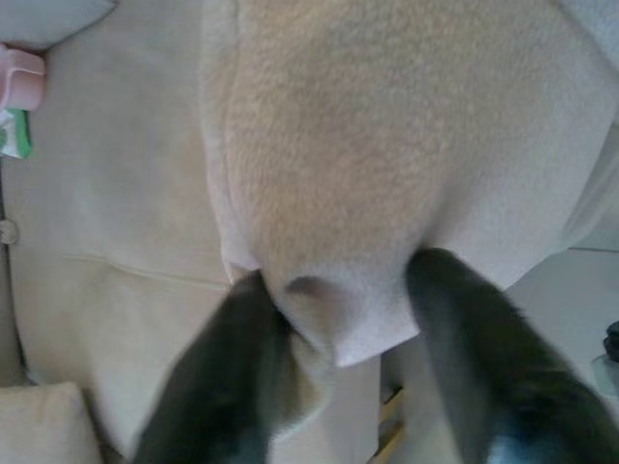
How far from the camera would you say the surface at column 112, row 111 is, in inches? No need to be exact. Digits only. 14
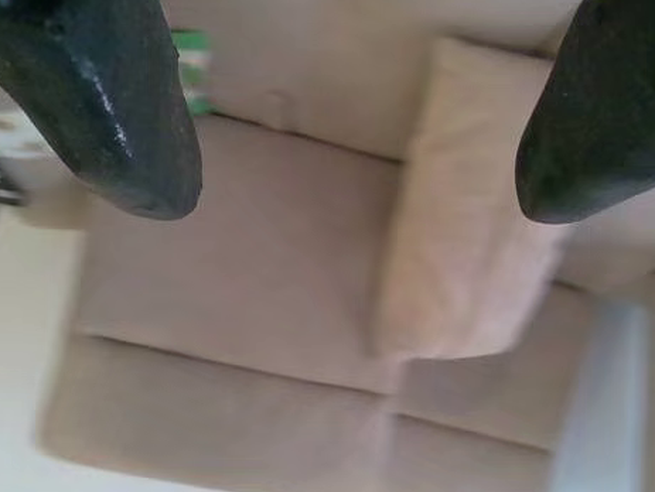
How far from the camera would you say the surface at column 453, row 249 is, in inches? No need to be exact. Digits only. 32
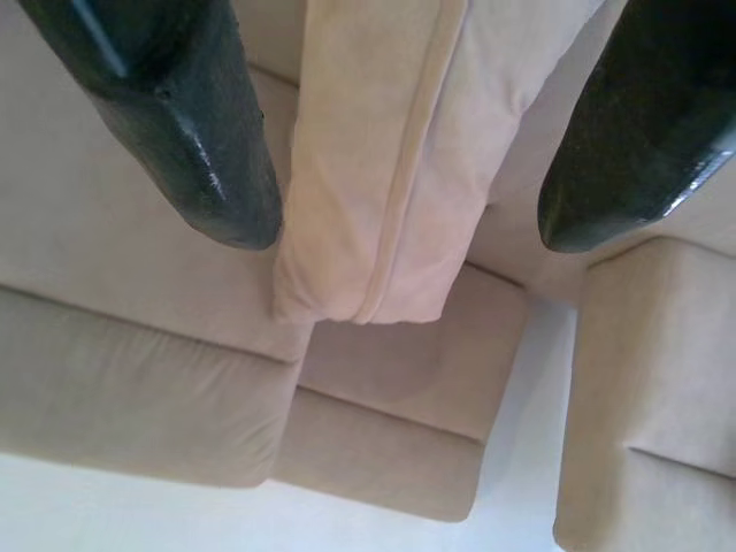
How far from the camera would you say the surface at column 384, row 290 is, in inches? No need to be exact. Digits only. 24
